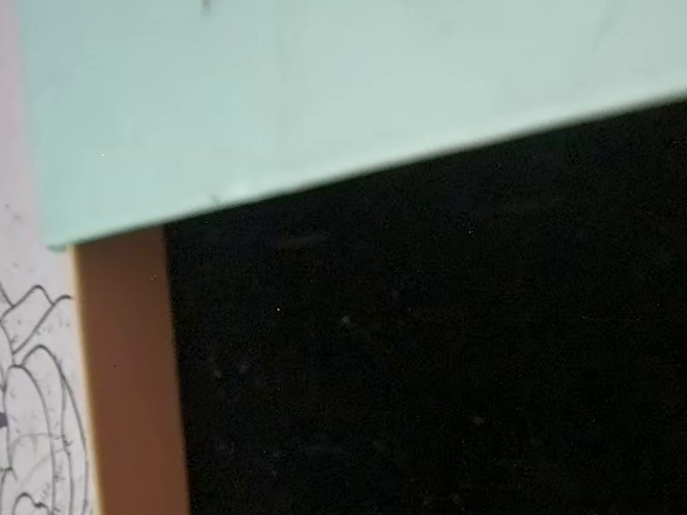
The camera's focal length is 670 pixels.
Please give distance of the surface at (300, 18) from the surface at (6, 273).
4.8 inches

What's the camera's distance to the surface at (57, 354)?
6.2 inches

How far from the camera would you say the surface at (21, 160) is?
6.5 inches

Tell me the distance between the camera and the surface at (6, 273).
6.6 inches

